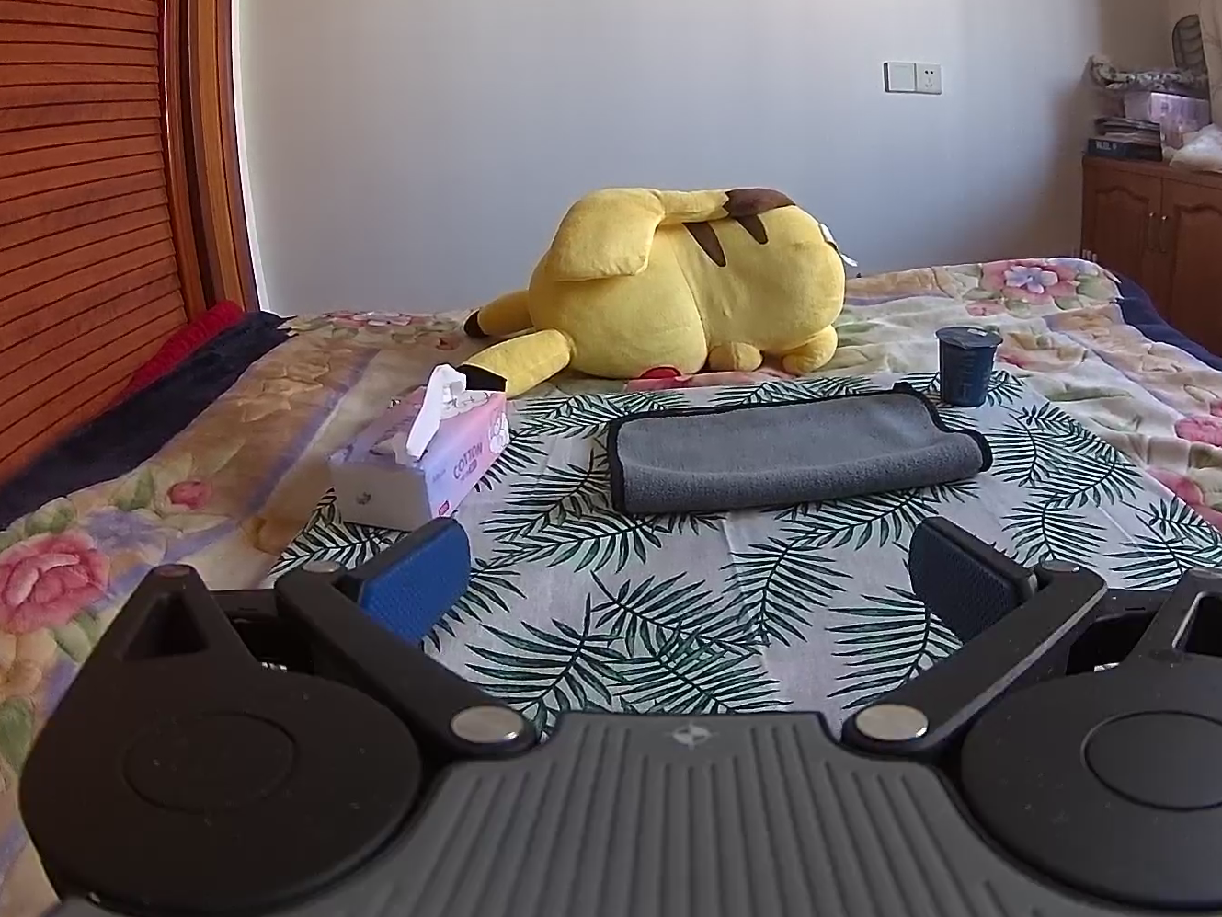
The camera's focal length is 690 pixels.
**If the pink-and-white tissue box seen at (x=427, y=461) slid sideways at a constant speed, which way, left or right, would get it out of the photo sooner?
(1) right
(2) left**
2

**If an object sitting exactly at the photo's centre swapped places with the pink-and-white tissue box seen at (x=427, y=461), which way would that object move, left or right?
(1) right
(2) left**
2

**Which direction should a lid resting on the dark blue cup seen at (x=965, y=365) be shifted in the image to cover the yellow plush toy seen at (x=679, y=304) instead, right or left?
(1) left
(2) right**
1

